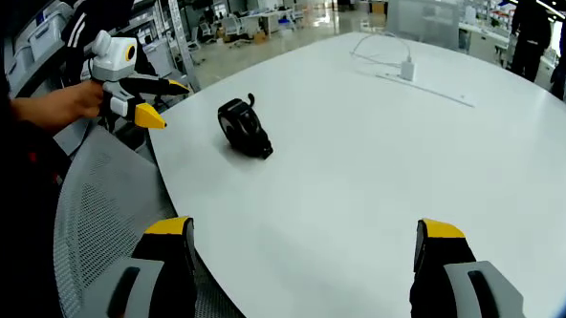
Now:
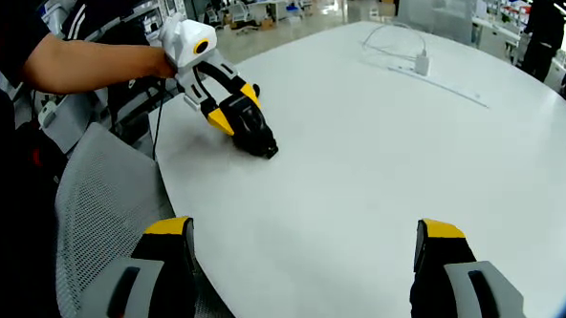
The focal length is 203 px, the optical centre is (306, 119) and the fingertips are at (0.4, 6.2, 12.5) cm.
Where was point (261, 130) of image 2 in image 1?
[257, 132]
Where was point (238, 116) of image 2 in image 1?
[236, 119]
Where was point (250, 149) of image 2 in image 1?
[246, 150]
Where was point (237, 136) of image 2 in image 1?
[235, 138]
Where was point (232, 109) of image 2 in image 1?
[231, 113]
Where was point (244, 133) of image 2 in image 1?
[241, 135]
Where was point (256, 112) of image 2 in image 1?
[253, 115]
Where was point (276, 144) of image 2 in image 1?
[271, 145]
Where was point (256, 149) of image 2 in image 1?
[252, 150]
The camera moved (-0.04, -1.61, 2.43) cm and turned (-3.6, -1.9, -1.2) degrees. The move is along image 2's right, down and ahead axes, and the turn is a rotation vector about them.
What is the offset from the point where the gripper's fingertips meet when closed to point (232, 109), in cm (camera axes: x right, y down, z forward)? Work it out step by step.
Match in image 1: (231, 113)
Lens distortion: small
With the camera's turn undone = (231, 113) rotated by (3.6, 1.9, 1.2) degrees = (239, 99)
Disparity in y = 99 - 109 = -10 px
Pixels from centre = 99 - 119 = -20 px
Depth = (focal length · move down - pixels from centre · move ahead) / disparity = (203 · (-1.61) - (-20) · 2.43) / (-10) = (-326.83 - (-48.6)) / (-10) = -278.23 / (-10) = 27.8 cm
Right of the camera ≈ -10.5 cm
Down from the camera ≈ -1.5 cm
From the fingertips = (right, down, depth) - fingertips = (-10.5, -1.5, 27.8) - (0.4, 6.2, 12.5) = (-10.9, -7.7, 15.3) cm
Between the fingers? no
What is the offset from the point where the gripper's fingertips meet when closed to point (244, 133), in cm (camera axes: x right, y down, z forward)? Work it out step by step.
Match in image 1: (241, 135)
Lens distortion: small
With the camera's turn undone = (241, 135) rotated by (3.6, 1.9, 1.2) degrees = (248, 121)
Disparity in y = 121 - 133 = -12 px
Pixels from centre = 121 - 119 = 2 px
Depth = (focal length · move down - pixels from centre · move ahead) / disparity = (203 · (-1.61) - 2 · 2.43) / (-12) = (-326.83 - 4.86) / (-12) = -331.69 / (-12) = 27.6 cm
Right of the camera ≈ -8.7 cm
Down from the camera ≈ 1.9 cm
From the fingertips = (right, down, depth) - fingertips = (-8.7, 1.9, 27.6) - (0.4, 6.2, 12.5) = (-9.1, -4.3, 15.1) cm
Between the fingers? no
